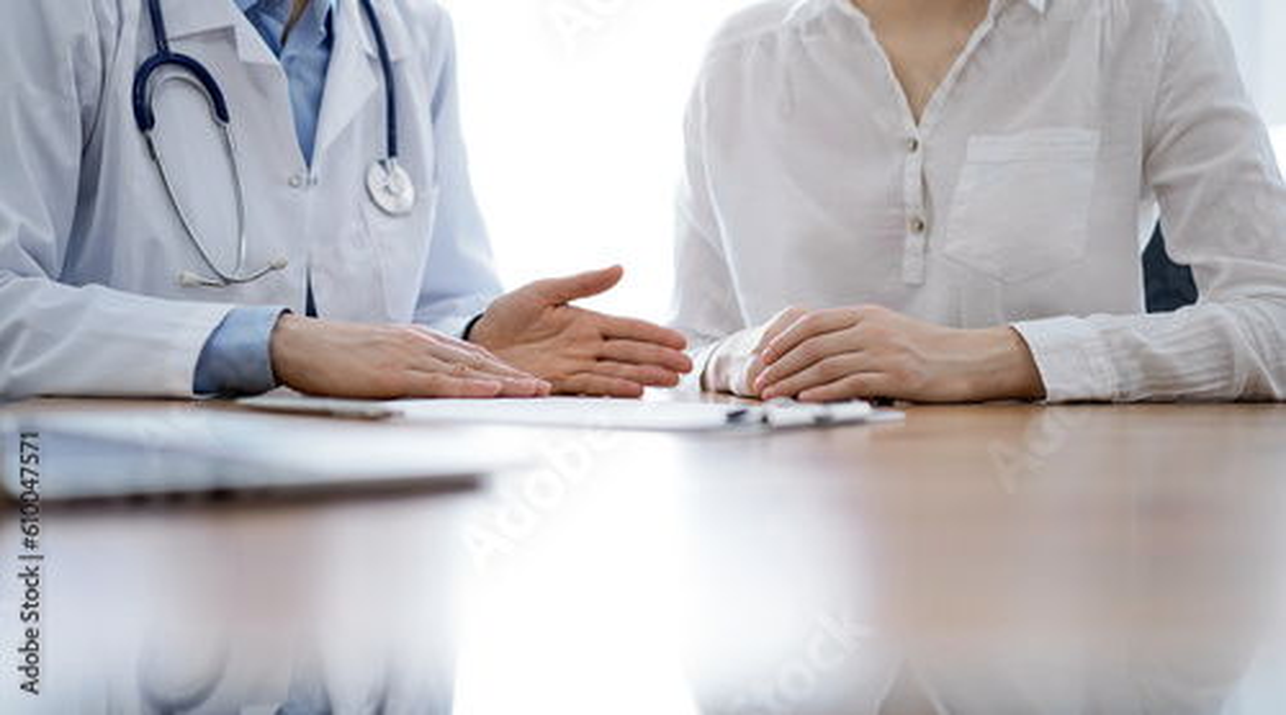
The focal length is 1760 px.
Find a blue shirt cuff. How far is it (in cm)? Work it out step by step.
Pixel: (237, 353)
Endpoints: (209, 394), (268, 307)
Apparent size = √((268 - 209)² + (394 - 307)²) = 105 px
Real size ≈ 6.5 cm
Distance from the camera = focal length × real size / apparent size = 1760 × 6.5 / 105 = 109.0 cm
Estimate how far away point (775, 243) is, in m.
1.408
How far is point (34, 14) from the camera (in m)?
1.195
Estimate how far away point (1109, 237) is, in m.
1.334
